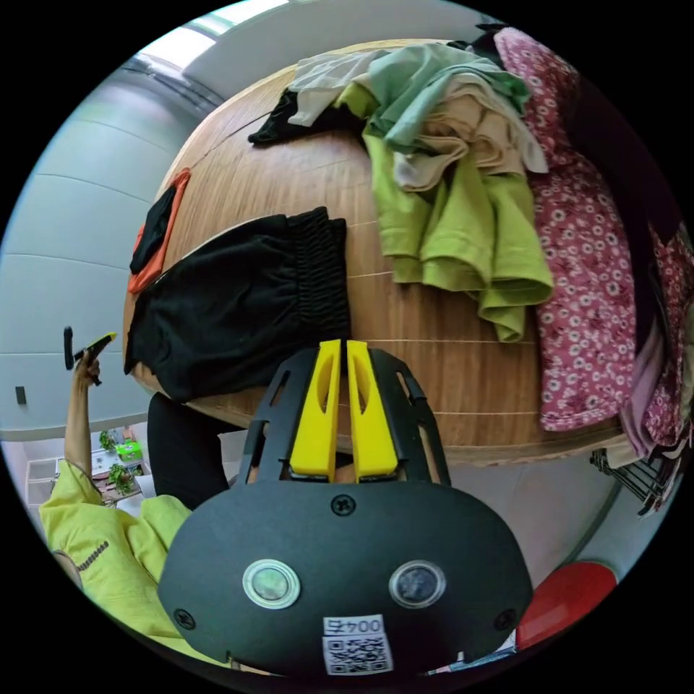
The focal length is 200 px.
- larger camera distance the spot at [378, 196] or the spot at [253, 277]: The spot at [253, 277]
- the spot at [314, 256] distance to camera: 22.0 cm
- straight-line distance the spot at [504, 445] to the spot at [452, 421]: 6.8 cm
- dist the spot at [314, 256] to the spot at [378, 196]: 10.0 cm
